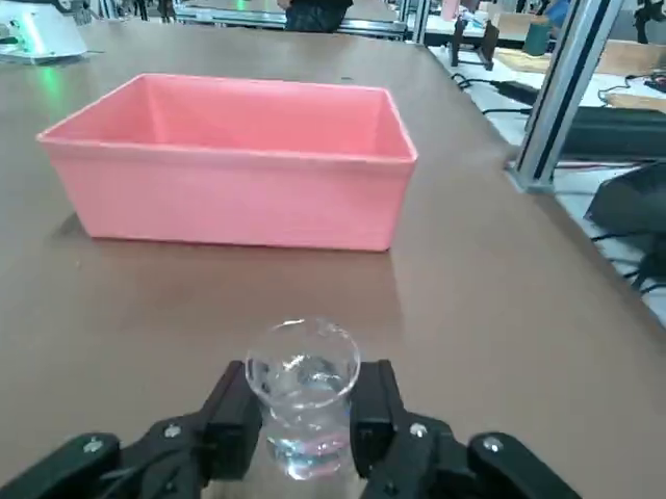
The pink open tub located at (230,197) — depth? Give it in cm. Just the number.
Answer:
36.0
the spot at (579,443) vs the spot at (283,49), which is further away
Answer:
spot at (283,49)
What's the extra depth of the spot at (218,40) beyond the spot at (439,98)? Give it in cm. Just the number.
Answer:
39.4
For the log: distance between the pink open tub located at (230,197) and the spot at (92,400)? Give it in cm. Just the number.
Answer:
18.9
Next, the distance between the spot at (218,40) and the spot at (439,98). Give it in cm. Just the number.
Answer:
81.5
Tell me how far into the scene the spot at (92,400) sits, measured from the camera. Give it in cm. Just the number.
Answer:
25.5
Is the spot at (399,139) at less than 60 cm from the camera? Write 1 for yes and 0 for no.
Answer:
1
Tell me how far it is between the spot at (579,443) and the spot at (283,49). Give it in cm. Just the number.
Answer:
130.2
